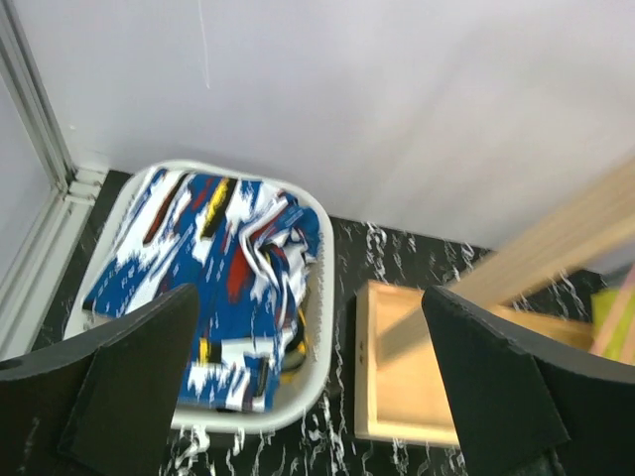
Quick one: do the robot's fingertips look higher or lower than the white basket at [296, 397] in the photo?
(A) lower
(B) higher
B
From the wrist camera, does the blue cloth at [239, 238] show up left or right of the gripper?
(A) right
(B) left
B
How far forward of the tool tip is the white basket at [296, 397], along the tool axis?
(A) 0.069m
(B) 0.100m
A
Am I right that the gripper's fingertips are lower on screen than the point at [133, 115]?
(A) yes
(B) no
A
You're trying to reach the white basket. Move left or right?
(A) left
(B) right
A
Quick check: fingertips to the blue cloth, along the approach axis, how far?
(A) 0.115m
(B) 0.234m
B
